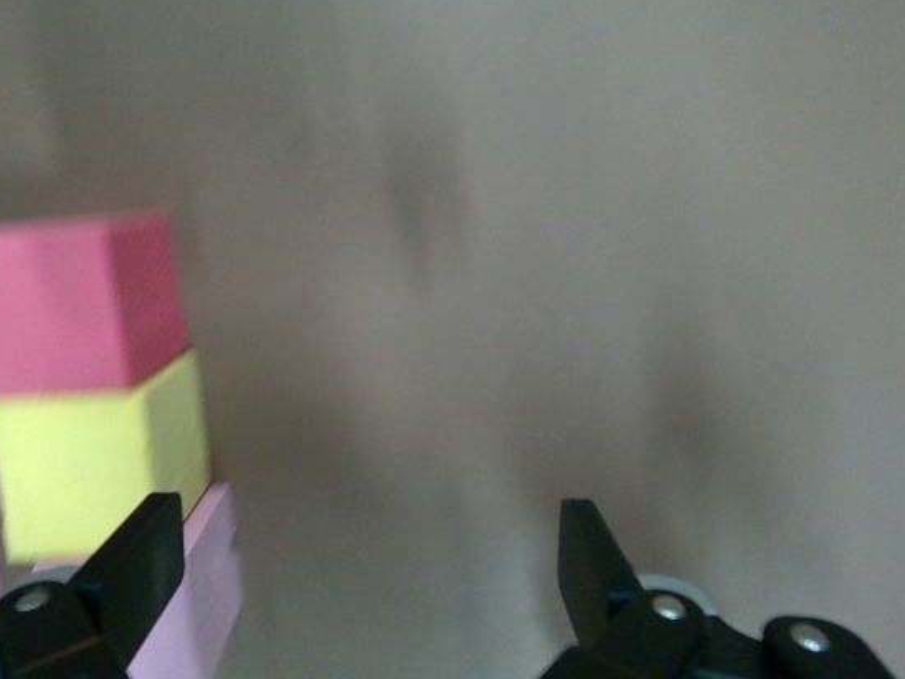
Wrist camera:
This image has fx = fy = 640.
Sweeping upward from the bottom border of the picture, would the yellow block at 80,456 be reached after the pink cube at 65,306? No.
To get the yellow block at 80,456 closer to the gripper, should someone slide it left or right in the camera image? Right.
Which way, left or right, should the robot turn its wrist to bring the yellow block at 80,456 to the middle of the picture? Left.
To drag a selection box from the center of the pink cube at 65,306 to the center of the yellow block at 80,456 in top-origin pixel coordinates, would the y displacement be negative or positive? Positive.
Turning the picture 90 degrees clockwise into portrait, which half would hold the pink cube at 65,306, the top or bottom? Top.
